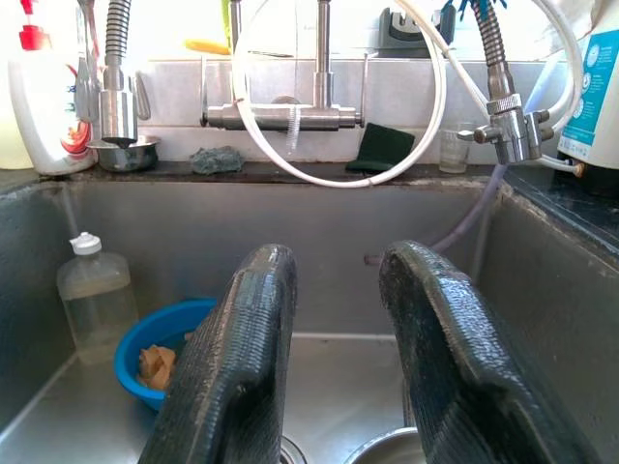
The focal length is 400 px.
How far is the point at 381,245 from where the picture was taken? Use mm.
~483 millimeters
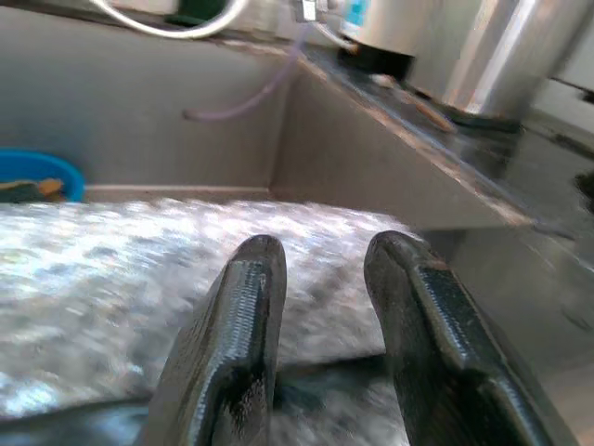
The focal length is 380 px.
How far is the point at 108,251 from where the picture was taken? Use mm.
~100 millimeters
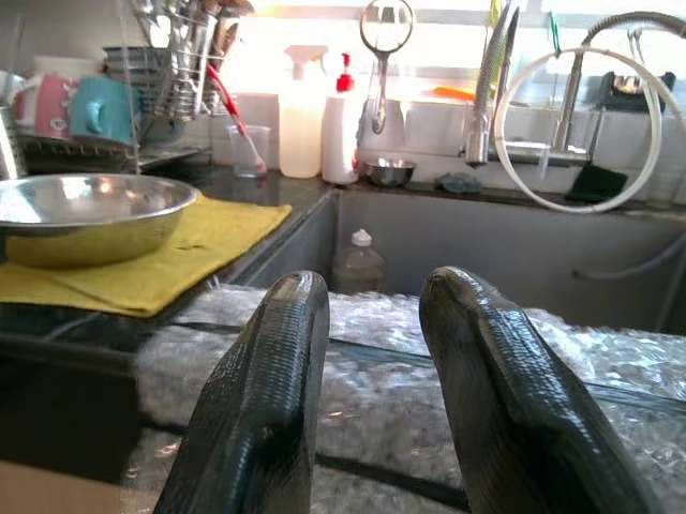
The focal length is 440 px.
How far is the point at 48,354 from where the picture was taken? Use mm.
~241 millimeters
